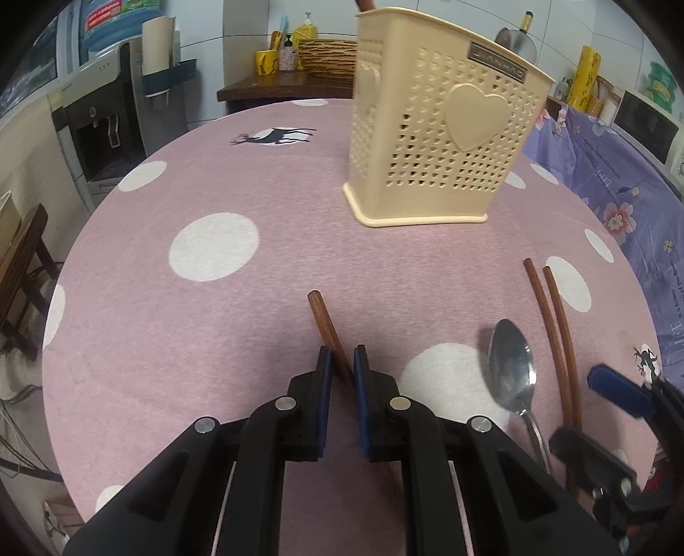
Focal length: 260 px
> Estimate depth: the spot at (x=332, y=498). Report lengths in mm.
It's roughly 88 millimeters from the lens.
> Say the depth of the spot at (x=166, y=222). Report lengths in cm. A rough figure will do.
About 18 centimeters from the camera.
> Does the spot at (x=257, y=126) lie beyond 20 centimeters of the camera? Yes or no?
Yes
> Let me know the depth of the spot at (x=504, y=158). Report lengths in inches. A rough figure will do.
Around 6 inches.
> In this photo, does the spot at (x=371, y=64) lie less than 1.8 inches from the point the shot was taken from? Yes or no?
No
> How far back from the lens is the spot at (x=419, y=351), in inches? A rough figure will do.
5 inches.
